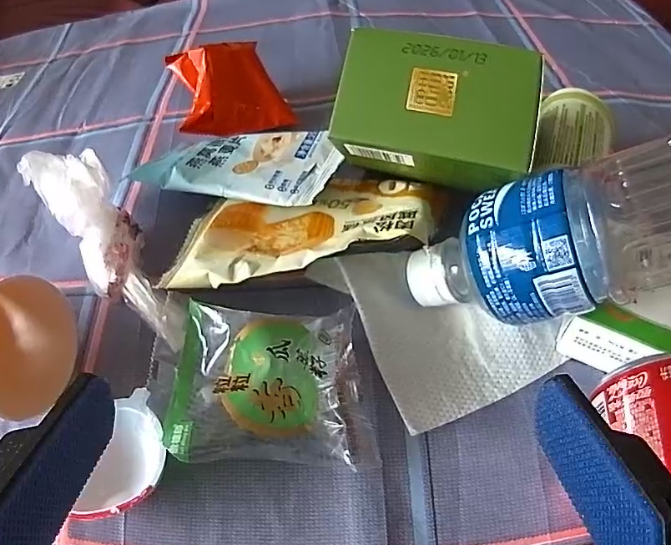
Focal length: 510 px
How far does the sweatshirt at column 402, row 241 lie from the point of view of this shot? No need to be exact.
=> I can't find the sweatshirt in this picture.
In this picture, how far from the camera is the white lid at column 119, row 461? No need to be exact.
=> 21 cm
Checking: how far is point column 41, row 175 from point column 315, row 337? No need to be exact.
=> 18 cm
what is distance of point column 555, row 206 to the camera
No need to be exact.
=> 19 cm
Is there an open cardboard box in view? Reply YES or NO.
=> NO
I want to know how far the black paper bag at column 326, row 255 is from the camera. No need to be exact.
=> There isn't a black paper bag in this view.
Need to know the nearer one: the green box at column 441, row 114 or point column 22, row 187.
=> The green box at column 441, row 114
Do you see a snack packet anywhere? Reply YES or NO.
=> YES
